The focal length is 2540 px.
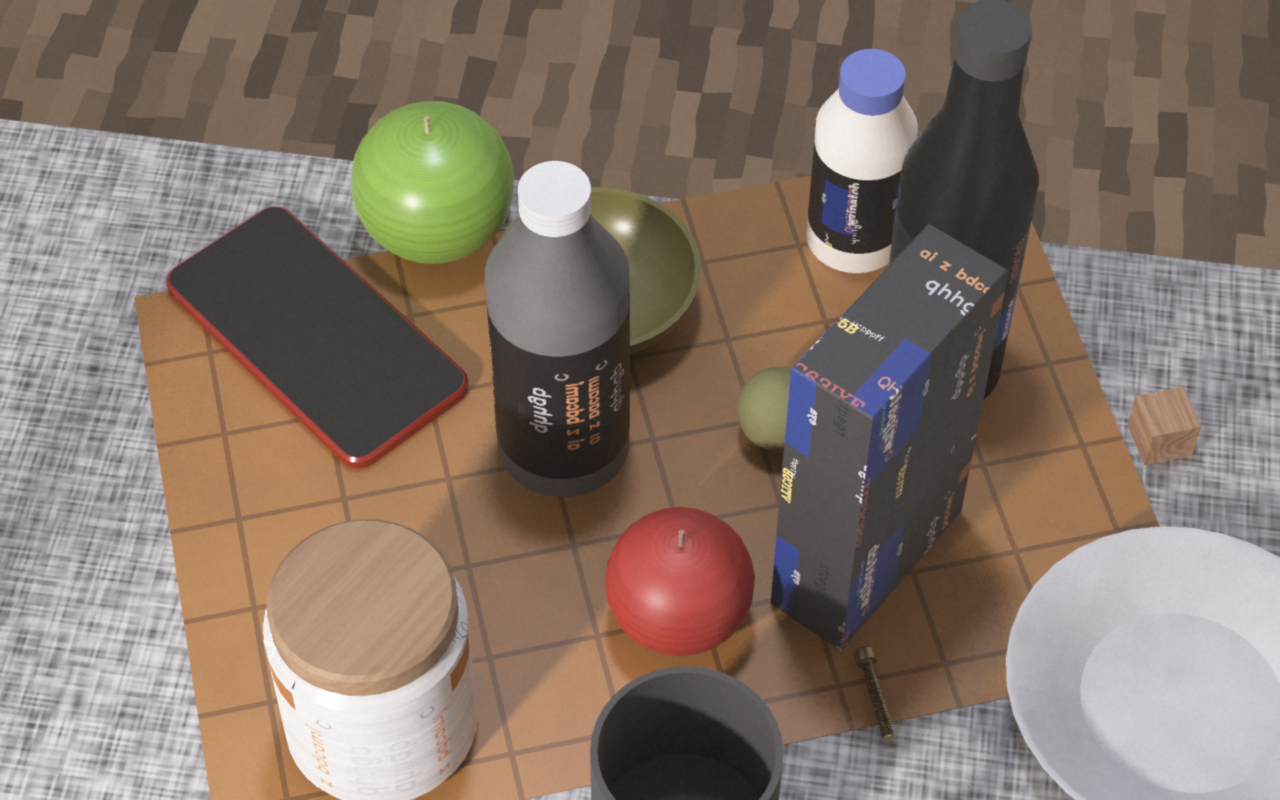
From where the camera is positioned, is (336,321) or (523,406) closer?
(523,406)

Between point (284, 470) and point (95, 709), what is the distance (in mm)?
145

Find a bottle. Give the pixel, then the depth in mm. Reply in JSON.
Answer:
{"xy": [559, 338], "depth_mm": 1080}

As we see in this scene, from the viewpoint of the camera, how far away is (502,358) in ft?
3.645

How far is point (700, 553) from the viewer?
1091 mm

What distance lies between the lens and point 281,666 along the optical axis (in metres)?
1.023

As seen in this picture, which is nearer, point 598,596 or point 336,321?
point 598,596

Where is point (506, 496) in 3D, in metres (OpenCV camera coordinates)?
(-0.062, 0.045, 1.179)

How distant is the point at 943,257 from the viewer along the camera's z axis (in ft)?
3.385

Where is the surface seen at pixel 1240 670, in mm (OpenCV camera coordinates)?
(265, 119, 1122)

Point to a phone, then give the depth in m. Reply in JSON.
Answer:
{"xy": [317, 336], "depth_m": 1.222}

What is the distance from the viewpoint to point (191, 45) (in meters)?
2.273

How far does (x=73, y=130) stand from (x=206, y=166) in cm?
7.5

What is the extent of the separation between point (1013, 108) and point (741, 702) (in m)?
0.272

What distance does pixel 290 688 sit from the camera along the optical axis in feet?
3.349

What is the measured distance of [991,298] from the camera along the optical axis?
1.030 meters

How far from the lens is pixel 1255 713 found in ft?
3.641

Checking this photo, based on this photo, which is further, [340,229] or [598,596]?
[340,229]

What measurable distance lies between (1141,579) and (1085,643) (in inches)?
1.62
